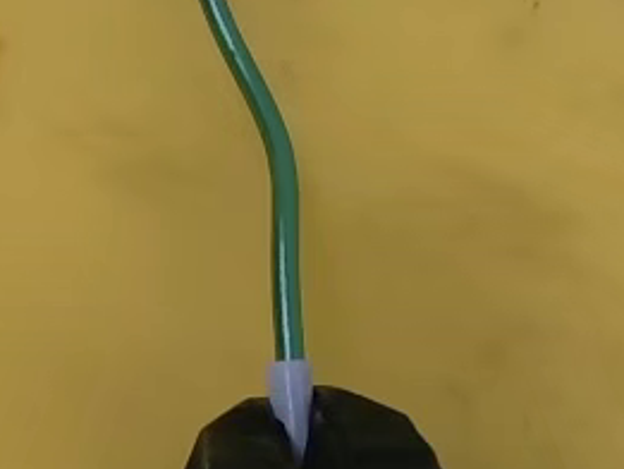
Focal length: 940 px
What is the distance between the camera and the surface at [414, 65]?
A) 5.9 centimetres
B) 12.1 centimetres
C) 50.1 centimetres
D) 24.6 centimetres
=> B
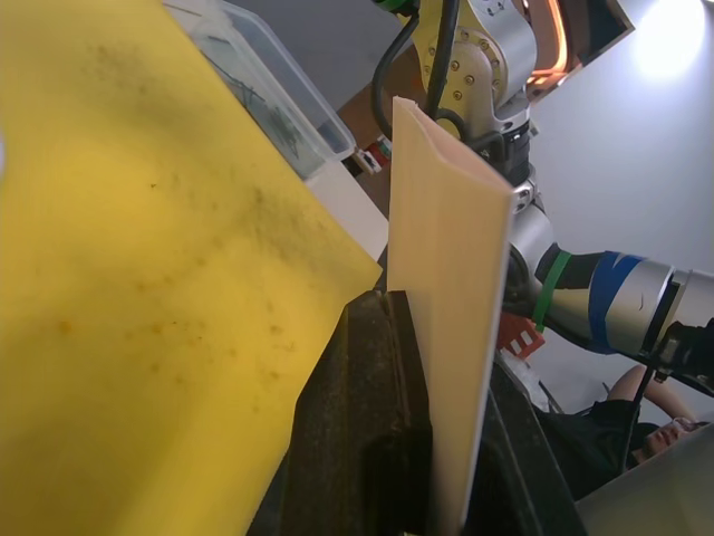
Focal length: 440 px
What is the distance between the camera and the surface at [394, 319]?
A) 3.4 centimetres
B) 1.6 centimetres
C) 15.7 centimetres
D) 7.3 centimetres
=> D
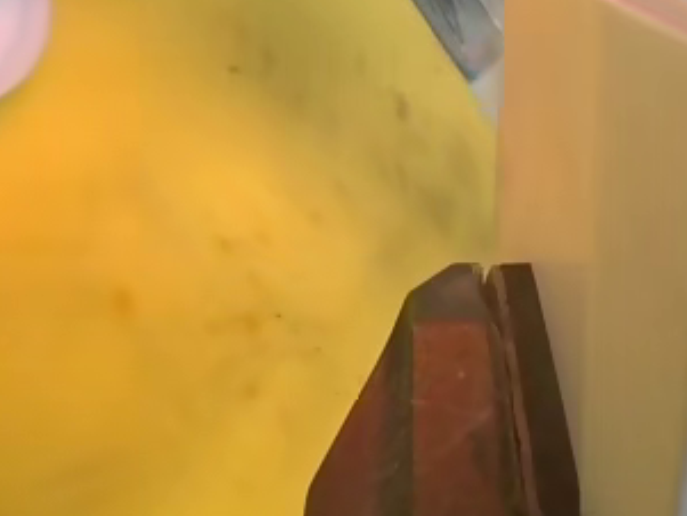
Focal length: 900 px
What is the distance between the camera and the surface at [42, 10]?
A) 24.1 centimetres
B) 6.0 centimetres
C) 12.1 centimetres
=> A
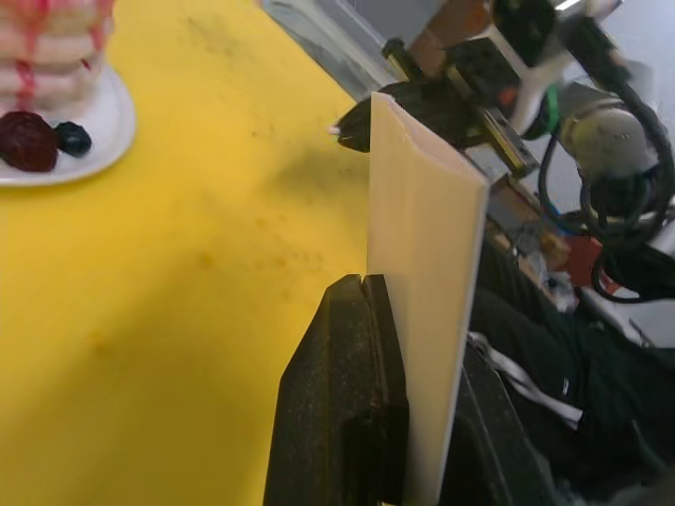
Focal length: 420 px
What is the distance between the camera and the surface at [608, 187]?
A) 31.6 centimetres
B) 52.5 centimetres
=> A
